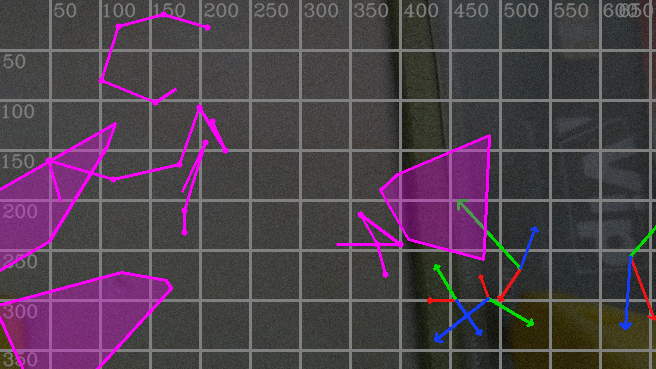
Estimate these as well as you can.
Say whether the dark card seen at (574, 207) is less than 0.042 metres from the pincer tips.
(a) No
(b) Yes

a

